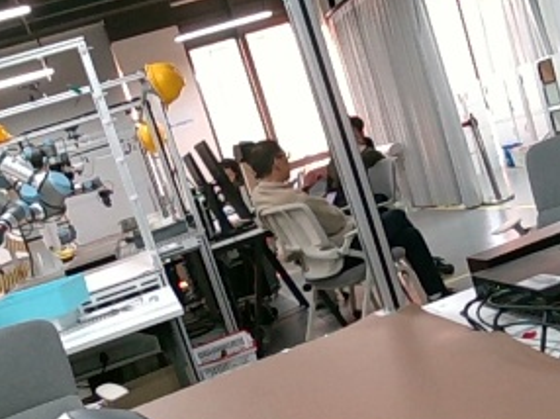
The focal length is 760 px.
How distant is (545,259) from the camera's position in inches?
49.10

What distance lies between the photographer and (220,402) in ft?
3.861

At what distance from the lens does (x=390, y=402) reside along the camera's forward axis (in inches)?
37.27

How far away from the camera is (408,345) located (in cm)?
115.6

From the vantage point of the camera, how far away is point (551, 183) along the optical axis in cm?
274.3

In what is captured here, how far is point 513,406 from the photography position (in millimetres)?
820

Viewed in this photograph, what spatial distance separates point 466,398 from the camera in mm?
882

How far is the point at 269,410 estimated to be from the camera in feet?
3.513

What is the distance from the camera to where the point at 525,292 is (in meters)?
1.122
